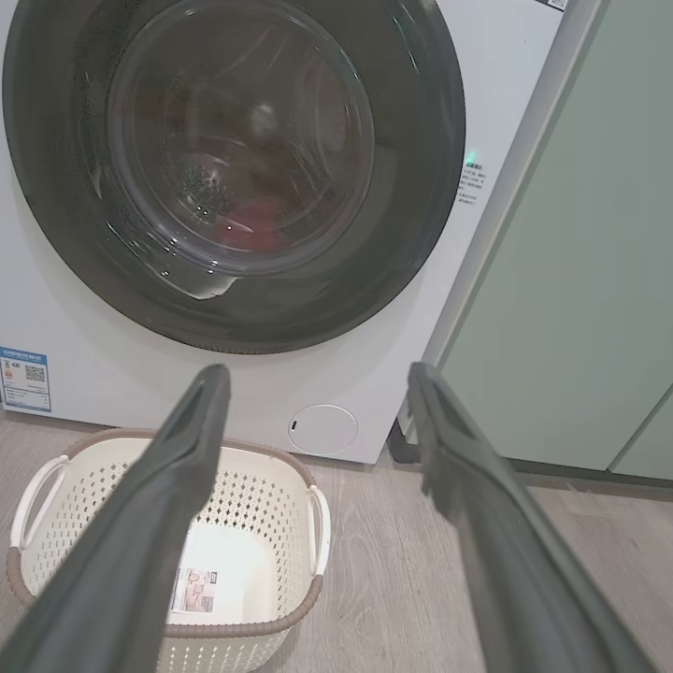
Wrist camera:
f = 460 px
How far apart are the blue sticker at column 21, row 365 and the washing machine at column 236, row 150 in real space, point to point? ~17.4 inches
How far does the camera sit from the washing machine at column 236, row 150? ~21.7 inches
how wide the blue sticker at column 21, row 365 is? ~2.8 inches
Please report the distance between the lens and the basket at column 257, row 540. ~24.6 inches
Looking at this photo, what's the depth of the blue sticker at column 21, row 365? ~25.7 inches
